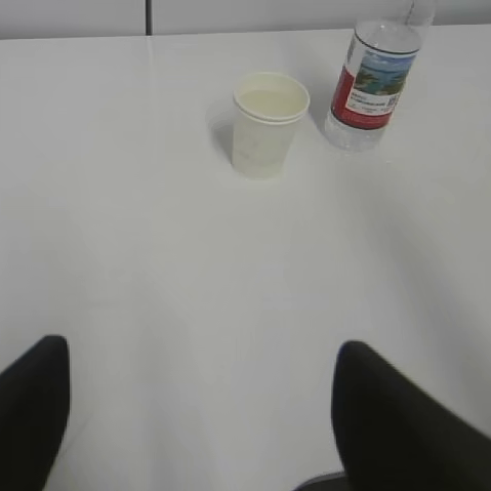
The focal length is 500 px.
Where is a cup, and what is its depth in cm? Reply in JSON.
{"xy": [272, 101], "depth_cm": 47.5}
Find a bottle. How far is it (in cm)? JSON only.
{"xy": [385, 45], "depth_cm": 45.3}
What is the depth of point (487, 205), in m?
0.504
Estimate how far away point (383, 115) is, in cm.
50.9
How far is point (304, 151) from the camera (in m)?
0.545
